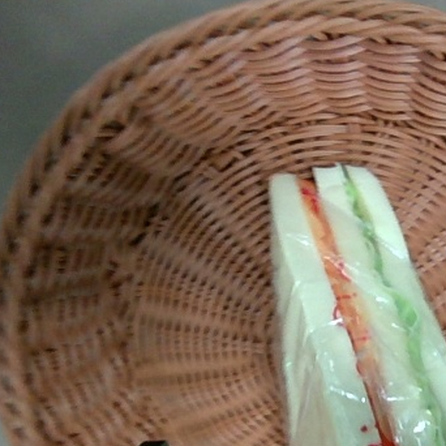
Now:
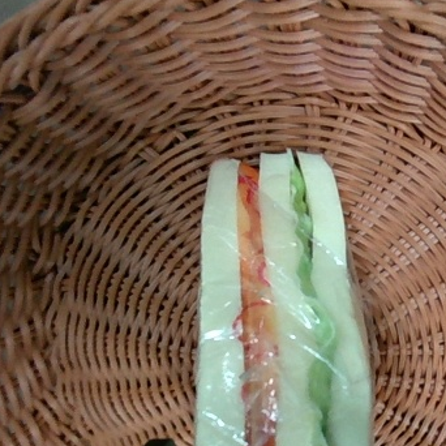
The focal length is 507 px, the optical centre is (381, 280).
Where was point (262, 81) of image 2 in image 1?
[310, 104]
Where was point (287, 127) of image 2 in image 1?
[332, 143]
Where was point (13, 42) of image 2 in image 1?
[110, 85]
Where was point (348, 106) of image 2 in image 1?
[386, 123]
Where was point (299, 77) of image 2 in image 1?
[343, 100]
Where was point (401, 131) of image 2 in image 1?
[432, 142]
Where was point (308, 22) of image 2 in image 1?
[355, 56]
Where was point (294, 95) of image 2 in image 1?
[337, 115]
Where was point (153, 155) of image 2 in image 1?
[215, 173]
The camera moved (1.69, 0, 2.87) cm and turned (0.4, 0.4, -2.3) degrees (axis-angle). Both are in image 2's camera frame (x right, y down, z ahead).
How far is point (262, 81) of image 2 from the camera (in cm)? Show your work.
In image 1: (310, 104)
Lens distortion: small
With the camera's turn undone = (310, 104) rotated by (-0.4, -0.4, 2.3) degrees = (314, 105)
Parallax in x = 314 − 262 = 52 px
Pixels from centre = 314 − 381 = -67 px
Depth = (focal length × move right − pixels from centre × move ahead) ÷ parallax = (507 × 1.69 − (-67) × 2.87) ÷ 52 = (856.83 − (-192.29)) ÷ 52 = 1049.12 ÷ 52 = 20.2 cm
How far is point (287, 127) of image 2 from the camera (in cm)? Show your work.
In image 1: (332, 143)
Lens distortion: small
With the camera's turn undone = (332, 143) rotated by (-0.4, -0.4, 2.3) degrees = (334, 145)
Parallax in x = 334 − 287 = 47 px
Pixels from centre = 334 − 381 = -47 px
Depth = (focal length × move right − pixels from centre × move ahead) ÷ parallax = (507 × 1.69 − (-47) × 2.87) ÷ 47 = (856.83 − (-134.89)) ÷ 47 = 991.72 ÷ 47 = 21.1 cm
